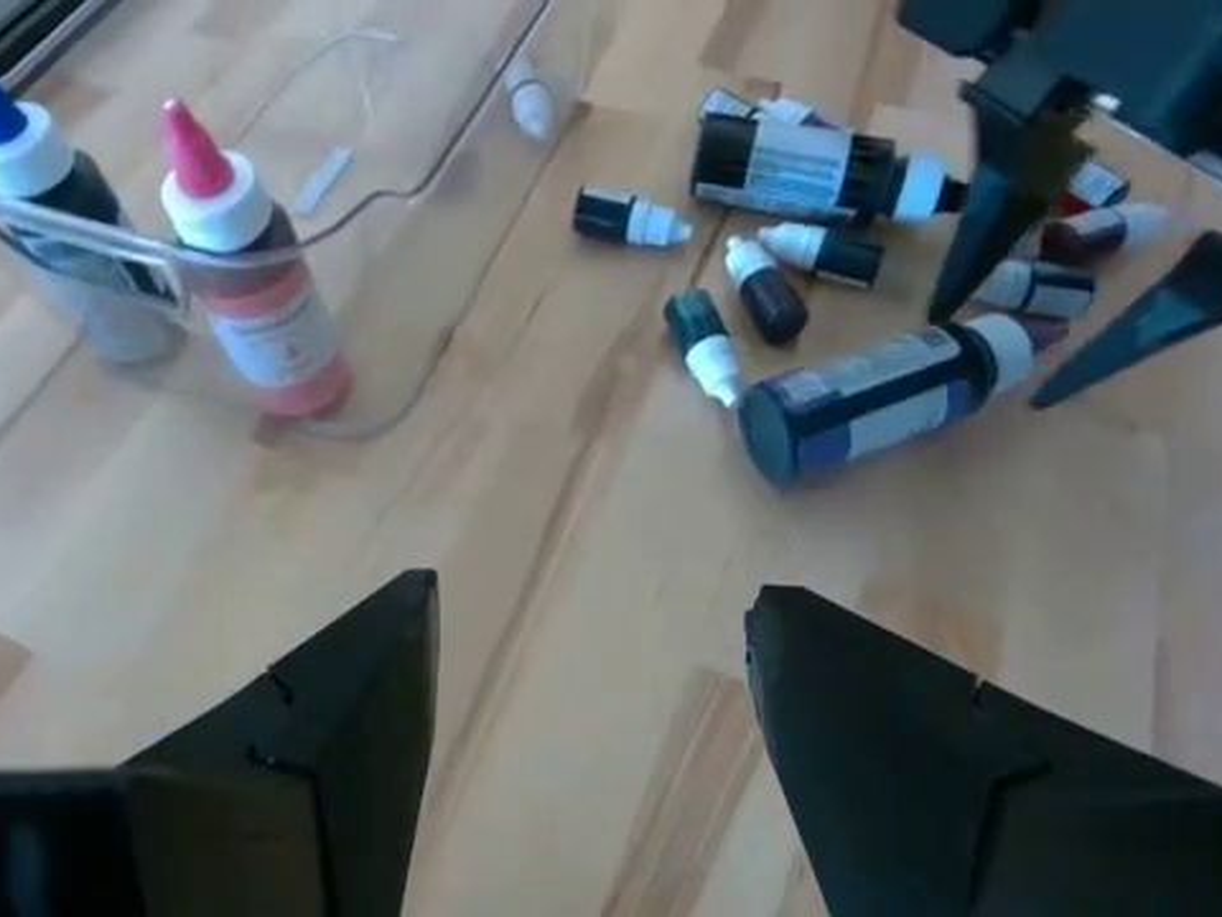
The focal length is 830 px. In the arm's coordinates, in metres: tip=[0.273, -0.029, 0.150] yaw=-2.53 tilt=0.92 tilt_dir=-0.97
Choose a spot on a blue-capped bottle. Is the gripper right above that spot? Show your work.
Blue-capped bottle: at (108, 291)
Spot straight below the gripper: (554, 819)
Offset right in the picture ≈ -0.143 m
Offset up in the picture ≈ 0.146 m
Picture right, in the arm's axes = (cos(yaw), sin(yaw)) = (cos(-2.53), sin(-2.53)) = (-0.819, -0.574)
Picture up, in the arm's axes = (-sin(yaw), cos(yaw)) = (0.574, -0.819)
Move = offset right × picture right + offset up × picture up = -0.143 × (-0.819, -0.574) + 0.146 × (0.574, -0.819) = (0.201, -0.037) m
Target = tip + move = (0.273, -0.029) + (0.201, -0.037) = (0.474, -0.066) m
Distance to move = √(0.201² + (-0.037)²) = 0.204 m
Lined up (within 0.02 m)? 0.204 ≥ 0.02, so no
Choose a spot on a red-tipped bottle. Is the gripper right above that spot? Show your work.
Red-tipped bottle: at (273, 322)
Spot straight below the gripper: (554, 819)
Offset right in the picture ≈ -0.088 m
Offset up in the picture ≈ 0.135 m
Picture right, in the arm's axes = (cos(yaw), sin(yaw)) = (cos(-2.53), sin(-2.53)) = (-0.819, -0.574)
Picture up, in the arm's axes = (-sin(yaw), cos(yaw)) = (0.574, -0.819)
Move = offset right × picture right + offset up × picture up = -0.088 × (-0.819, -0.574) + 0.135 × (0.574, -0.819) = (0.150, -0.060) m
Target = tip + move = (0.273, -0.029) + (0.150, -0.060) = (0.423, -0.089) m
Distance to move = √(0.150² + (-0.060)²) = 0.162 m
Lined up (within 0.02 m)? 0.162 ≥ 0.02, so no
